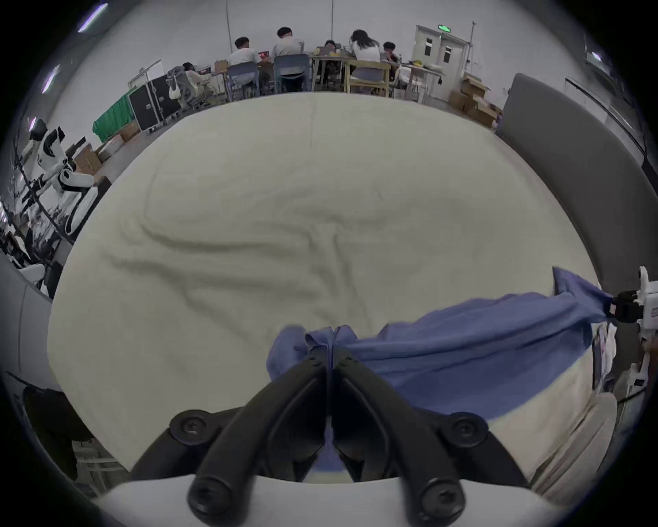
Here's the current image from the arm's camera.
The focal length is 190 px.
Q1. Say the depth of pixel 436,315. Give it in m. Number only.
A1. 0.192

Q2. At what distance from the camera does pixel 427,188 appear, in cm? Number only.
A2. 32.6

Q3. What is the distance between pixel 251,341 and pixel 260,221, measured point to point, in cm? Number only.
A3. 16.9

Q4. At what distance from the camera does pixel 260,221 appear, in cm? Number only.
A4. 27.1

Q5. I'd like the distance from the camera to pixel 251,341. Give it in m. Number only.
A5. 0.186

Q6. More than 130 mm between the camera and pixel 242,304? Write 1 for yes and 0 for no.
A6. 1

